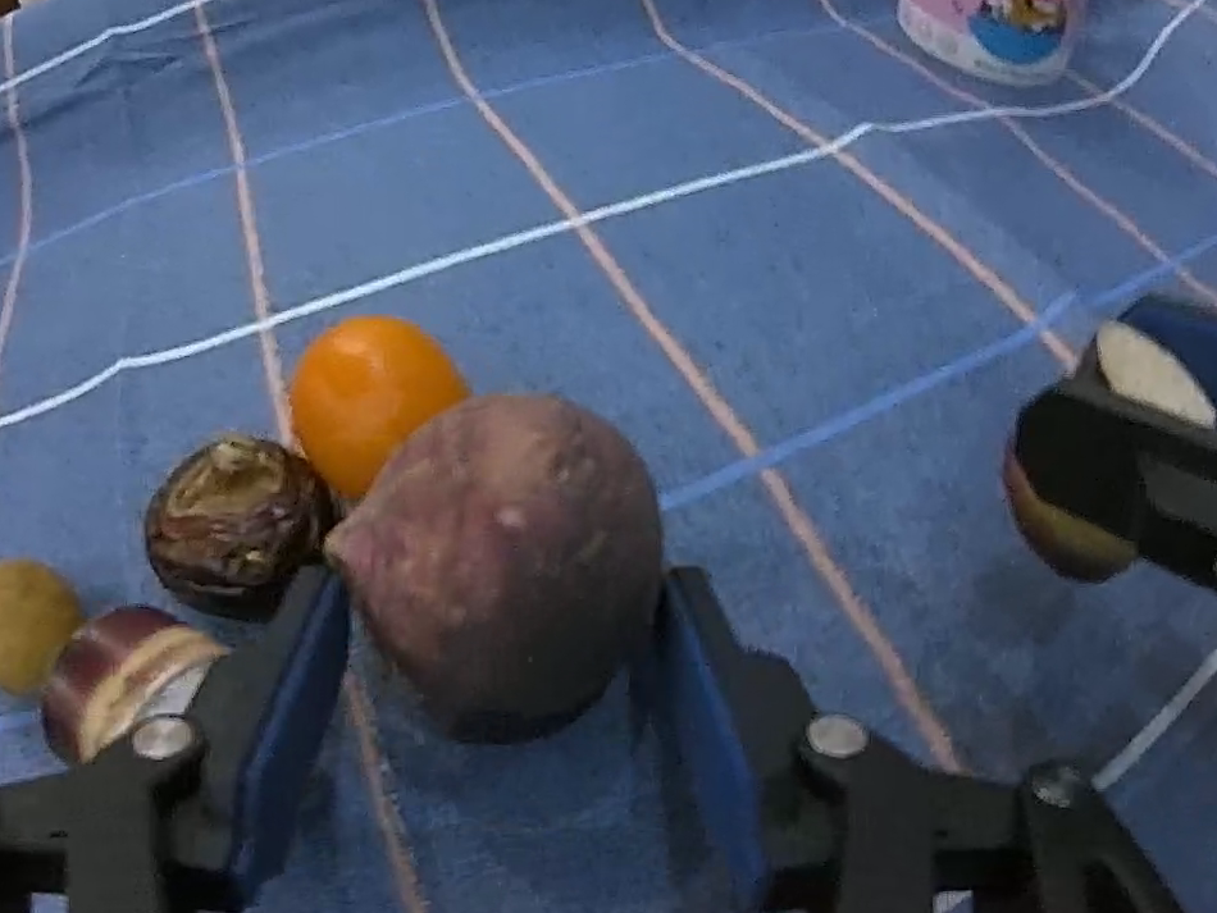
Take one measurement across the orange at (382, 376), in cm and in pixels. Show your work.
Actual size ≈ 3.3 cm
Endpoints: (302, 454), (427, 333)
Size in the image = √((427 − 302)² + (454 − 333)²) = 174 px
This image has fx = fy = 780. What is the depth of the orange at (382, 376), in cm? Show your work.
Depth = focal length × actual size ÷ size in the image = 780 × 3.3 ÷ 174 = 14.8 cm
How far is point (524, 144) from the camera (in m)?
0.248
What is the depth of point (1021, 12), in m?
0.238
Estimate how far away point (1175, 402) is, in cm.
8.1
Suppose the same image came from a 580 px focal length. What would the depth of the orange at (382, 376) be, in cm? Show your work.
Depth = focal length × actual size ÷ size in the image = 580 × 3.3 ÷ 174 = 11.0 cm
